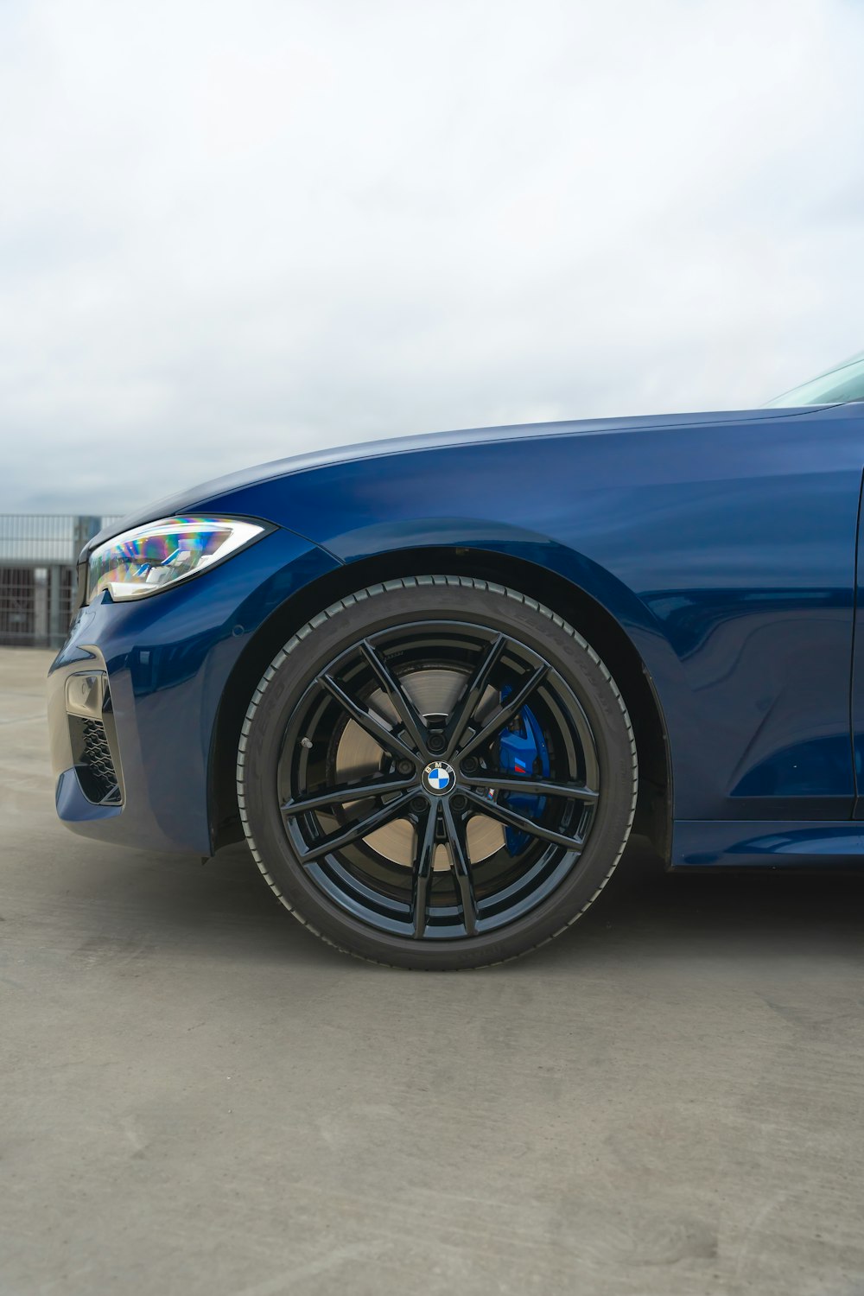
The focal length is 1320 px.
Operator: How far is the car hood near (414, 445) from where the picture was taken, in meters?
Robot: Looks like 2.237 m.
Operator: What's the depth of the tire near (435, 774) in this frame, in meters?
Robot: Its depth is about 2.152 m.
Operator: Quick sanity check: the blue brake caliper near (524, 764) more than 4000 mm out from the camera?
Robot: No
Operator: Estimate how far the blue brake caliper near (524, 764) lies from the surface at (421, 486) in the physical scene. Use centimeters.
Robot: Somewhere around 49.9 cm.
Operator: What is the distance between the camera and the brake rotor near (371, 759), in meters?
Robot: About 2.248 m from the camera.
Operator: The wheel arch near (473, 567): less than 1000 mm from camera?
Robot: No
